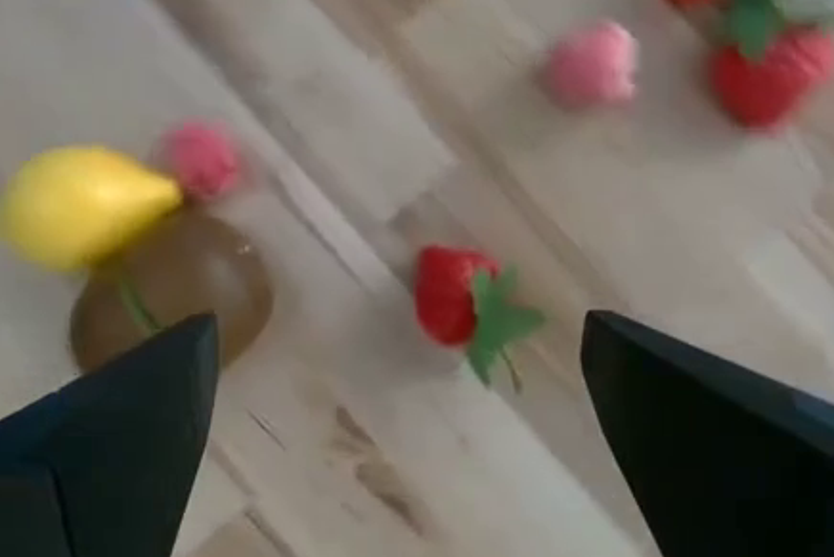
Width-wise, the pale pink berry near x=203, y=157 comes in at 0.9 inches.
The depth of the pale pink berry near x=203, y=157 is 8.2 inches.
